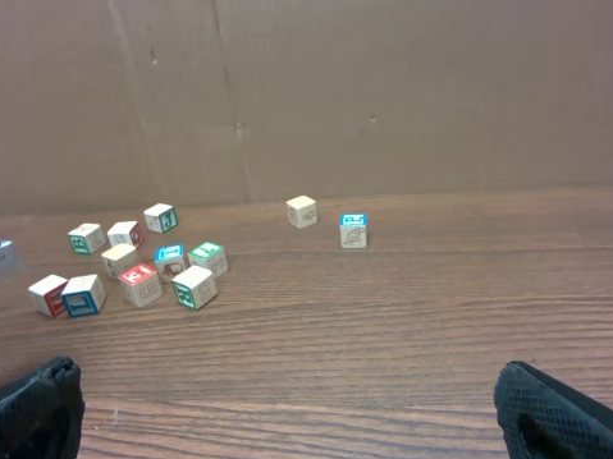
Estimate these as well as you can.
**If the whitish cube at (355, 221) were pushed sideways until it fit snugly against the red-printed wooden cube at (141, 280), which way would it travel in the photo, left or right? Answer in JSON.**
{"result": "left"}

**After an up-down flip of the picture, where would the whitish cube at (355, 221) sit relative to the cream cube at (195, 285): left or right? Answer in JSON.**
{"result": "right"}

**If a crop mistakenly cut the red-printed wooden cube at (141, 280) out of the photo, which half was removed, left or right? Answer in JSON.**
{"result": "left"}

